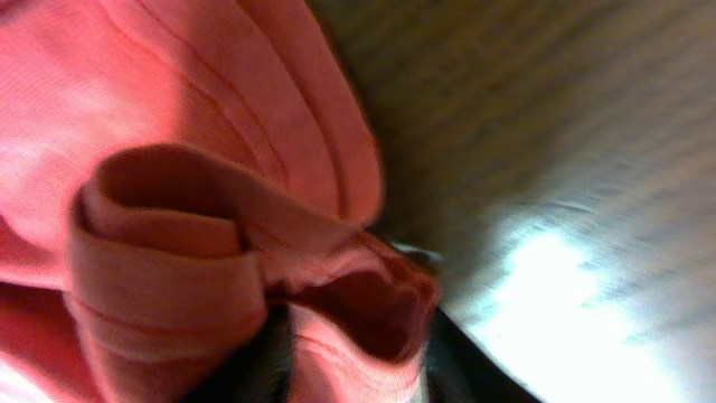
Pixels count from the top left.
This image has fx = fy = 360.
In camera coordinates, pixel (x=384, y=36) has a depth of 6.6 centimetres.
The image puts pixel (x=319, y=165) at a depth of 7.7 centimetres.
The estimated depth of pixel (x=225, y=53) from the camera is 7.1 centimetres.
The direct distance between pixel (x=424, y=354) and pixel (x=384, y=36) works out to 7.2 centimetres.
